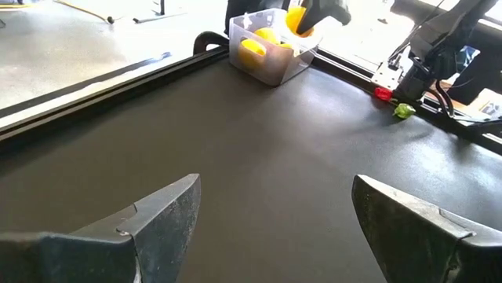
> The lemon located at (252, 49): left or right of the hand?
left
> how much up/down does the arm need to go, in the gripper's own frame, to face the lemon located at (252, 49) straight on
up: 5.9 centimeters
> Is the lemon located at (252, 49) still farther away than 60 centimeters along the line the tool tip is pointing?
no
